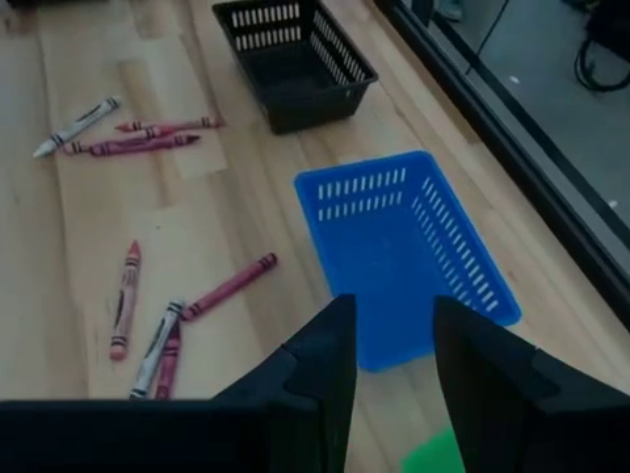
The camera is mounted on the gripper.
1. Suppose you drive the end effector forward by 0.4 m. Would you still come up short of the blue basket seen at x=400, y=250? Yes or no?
no
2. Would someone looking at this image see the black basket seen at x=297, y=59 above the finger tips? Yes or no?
Yes.
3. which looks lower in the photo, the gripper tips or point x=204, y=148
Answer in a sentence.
The gripper tips are lower in the photo.
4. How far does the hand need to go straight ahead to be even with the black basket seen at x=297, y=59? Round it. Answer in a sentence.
In the gripper's forward direction, the gap from the tips to the black basket seen at x=297, y=59 measures 0.42 m.
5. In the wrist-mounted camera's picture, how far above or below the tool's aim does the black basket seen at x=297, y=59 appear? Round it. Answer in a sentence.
Measured in the wrist cam image, the black basket seen at x=297, y=59's vertical distance from the end effector's aim line is 0.08 m up.
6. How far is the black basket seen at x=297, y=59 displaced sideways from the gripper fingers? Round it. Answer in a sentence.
Measured sideways from the fingers, the position of the black basket seen at x=297, y=59 is 0.08 m left.
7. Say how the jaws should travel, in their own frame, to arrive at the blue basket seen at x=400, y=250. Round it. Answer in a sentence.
The TCP reaches the blue basket seen at x=400, y=250 after a tool-frame translation of 0.02 m right, 0.08 m down and 0.24 m forward.
